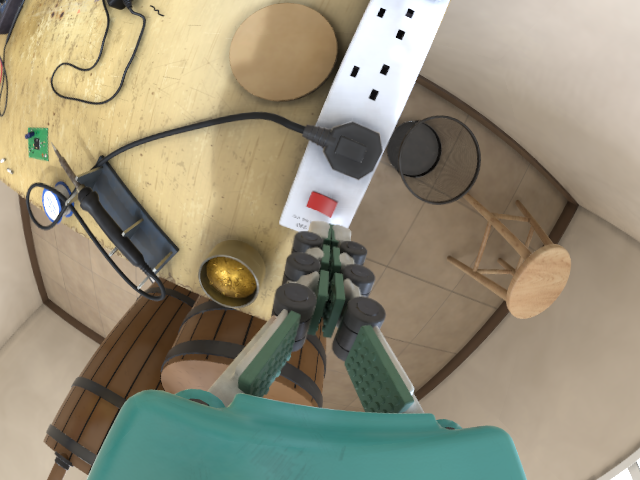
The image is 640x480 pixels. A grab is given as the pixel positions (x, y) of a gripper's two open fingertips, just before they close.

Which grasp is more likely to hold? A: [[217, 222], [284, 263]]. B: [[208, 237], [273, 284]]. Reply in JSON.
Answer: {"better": "B", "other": "slips"}

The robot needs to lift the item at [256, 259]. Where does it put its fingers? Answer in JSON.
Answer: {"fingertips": [[201, 248], [270, 288]]}

